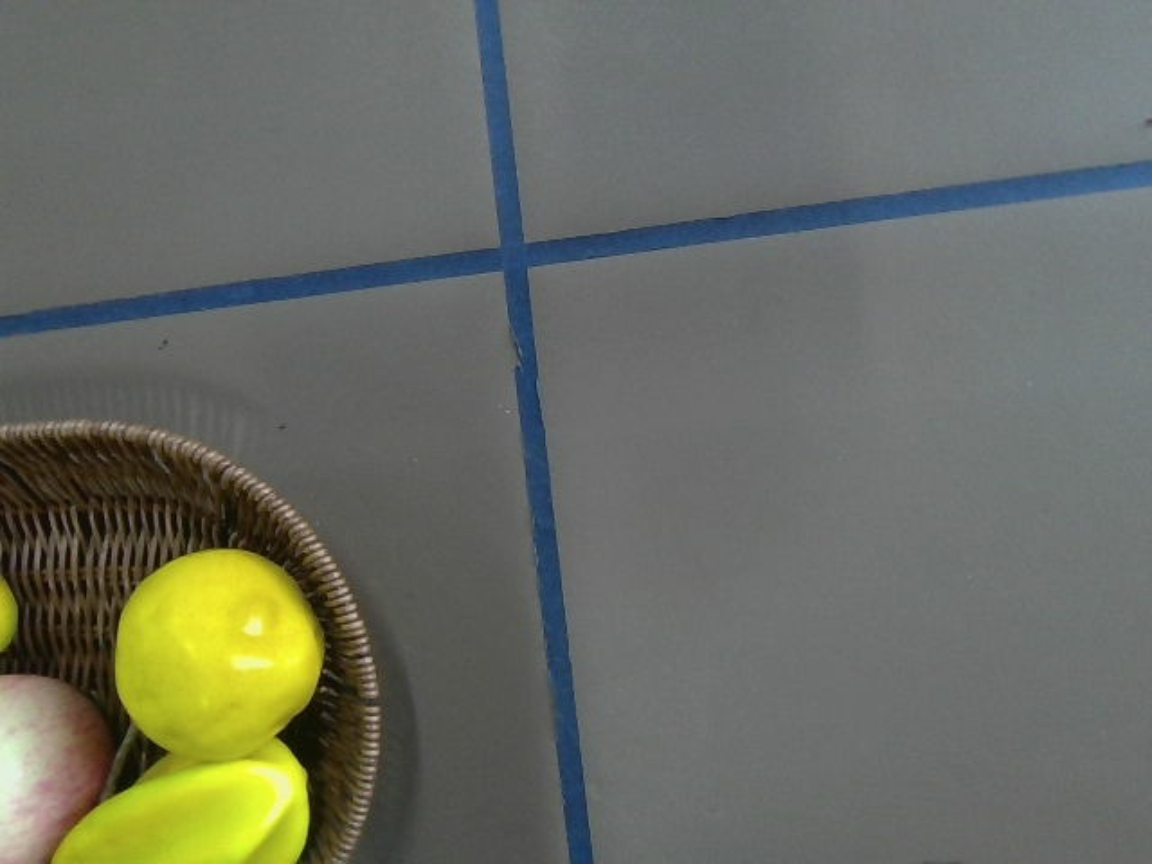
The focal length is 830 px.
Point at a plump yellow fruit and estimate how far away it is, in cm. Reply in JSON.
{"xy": [218, 638], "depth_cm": 28.5}
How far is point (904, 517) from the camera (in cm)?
33.5
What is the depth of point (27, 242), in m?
0.361
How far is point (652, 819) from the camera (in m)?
0.347
